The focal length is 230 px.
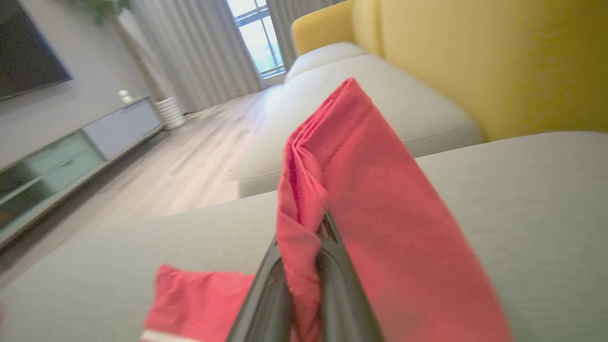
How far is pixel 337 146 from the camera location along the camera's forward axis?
0.120 metres

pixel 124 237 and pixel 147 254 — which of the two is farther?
pixel 124 237

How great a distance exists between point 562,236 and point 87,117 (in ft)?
10.532

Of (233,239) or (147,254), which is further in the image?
(147,254)

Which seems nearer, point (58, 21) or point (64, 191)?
point (64, 191)

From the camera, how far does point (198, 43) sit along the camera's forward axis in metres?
3.176

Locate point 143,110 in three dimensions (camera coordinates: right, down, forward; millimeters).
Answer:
(-1723, -847, 2461)

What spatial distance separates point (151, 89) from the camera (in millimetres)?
2879

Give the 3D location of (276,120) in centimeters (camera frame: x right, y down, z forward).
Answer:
(-8.8, -21.7, 73.3)

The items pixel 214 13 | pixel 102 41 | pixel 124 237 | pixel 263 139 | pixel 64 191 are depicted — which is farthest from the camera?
pixel 214 13

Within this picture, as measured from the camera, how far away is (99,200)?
1.716 metres

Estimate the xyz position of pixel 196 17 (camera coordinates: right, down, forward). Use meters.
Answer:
(-1.412, -2.276, 3.002)

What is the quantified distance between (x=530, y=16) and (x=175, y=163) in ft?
6.758

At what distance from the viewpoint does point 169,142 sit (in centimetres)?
250.1

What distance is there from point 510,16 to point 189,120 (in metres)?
3.465

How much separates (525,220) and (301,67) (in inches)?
64.32

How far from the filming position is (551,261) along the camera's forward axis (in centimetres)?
16.8

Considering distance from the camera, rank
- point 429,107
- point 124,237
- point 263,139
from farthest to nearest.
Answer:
point 263,139 > point 429,107 > point 124,237

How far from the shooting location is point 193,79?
3420 mm

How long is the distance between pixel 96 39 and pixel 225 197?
9.207 feet

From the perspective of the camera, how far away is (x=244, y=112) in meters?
2.565

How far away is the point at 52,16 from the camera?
6.624ft

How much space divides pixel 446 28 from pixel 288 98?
547 millimetres
